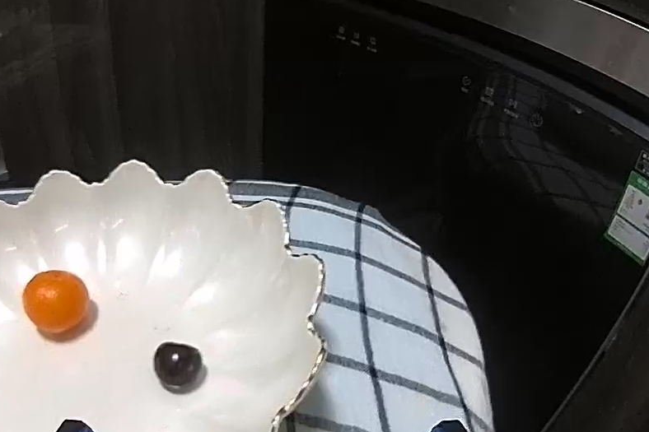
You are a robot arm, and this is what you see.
Prompt: If the image centre were the origin and the x-axis pointed right, would the dark cherry at 179,366's x value be negative or positive?
Response: Negative

Prompt: If the mandarin at 54,302 were exchanged with the dishwasher at 500,180, would the mandarin at 54,302 have to travel leftward in the camera's view?
Response: No

Prompt: Which way should the wrist shift in the image, left or right, to go from hovering above the dark cherry at 179,366 to hovering above the dishwasher at 500,180?
Response: Right

Prompt: Suppose we store range-from-camera for the dishwasher at 500,180 and the dark cherry at 179,366. Which gets the minimum of the two ranges, the dishwasher at 500,180 or the dark cherry at 179,366?
Response: The dark cherry

Prompt: If the camera may only move in a straight line, which of the dishwasher at 500,180 or the dark cherry at 179,366 is the longer trip to bump?
Response: The dishwasher

